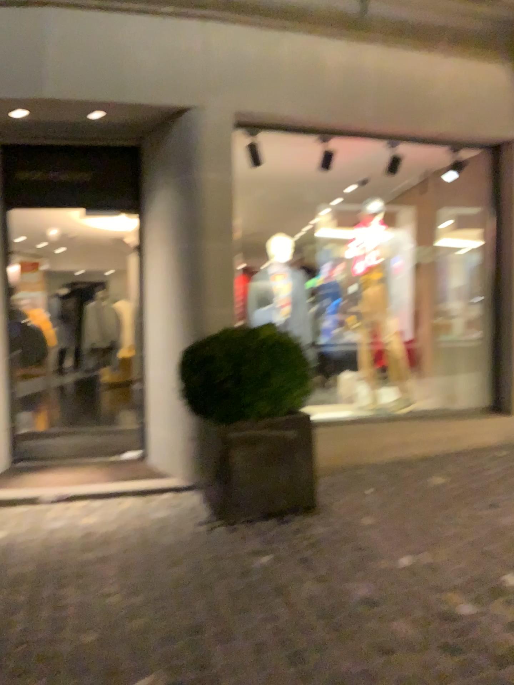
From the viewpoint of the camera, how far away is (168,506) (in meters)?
3.62

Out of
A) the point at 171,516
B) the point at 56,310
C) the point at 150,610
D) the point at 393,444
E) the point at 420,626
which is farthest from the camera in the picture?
the point at 56,310

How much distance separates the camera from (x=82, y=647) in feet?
7.12

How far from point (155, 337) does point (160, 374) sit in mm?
313

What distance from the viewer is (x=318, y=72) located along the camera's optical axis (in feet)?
13.5

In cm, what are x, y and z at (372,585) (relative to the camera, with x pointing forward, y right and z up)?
(252, 51, -111)

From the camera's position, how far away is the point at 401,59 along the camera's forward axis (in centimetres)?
432

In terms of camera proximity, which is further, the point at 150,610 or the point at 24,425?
the point at 24,425

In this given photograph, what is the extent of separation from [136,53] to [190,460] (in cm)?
279

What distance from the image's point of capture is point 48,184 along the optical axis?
4.64 m

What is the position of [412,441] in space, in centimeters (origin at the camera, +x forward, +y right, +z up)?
(445, 121, -83)

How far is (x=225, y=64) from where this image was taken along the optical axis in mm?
3922

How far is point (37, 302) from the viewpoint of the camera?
181 inches

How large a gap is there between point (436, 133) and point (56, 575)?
4019 mm

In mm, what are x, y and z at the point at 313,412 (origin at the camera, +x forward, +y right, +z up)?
(4617, 462, -621)

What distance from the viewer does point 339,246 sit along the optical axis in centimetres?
457

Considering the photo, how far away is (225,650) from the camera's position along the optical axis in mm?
2111

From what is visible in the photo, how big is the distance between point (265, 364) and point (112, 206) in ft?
7.53

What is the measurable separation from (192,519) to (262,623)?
118 centimetres

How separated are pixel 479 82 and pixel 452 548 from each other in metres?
3.52

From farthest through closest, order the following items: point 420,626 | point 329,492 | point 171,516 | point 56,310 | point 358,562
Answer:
point 56,310 → point 329,492 → point 171,516 → point 358,562 → point 420,626

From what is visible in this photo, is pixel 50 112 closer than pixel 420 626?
No

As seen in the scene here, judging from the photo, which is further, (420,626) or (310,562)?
(310,562)
